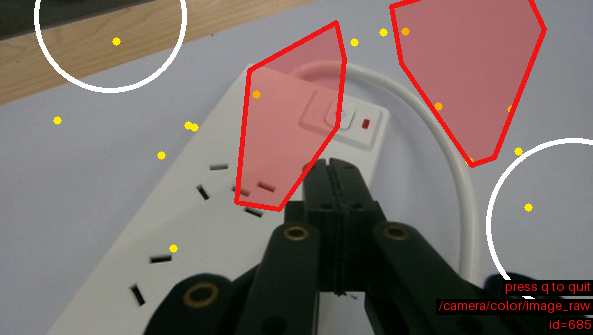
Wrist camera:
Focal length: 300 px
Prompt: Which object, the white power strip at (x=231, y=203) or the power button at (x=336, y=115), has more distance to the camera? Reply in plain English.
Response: The power button is deeper.

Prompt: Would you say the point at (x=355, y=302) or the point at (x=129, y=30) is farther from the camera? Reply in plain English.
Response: The point at (x=129, y=30) is further.

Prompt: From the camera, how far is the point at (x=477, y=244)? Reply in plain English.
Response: About 11 centimeters from the camera.

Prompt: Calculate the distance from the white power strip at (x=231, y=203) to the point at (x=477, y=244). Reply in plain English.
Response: Around 10 centimeters.

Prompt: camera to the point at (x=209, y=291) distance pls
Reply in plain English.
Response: The point at (x=209, y=291) sits about 6 centimeters away.

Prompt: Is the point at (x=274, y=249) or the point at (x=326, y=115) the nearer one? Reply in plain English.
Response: The point at (x=274, y=249) is nearer the lens.

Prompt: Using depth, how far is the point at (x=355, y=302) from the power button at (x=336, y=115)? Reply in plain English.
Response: About 9 centimeters, straight-line.

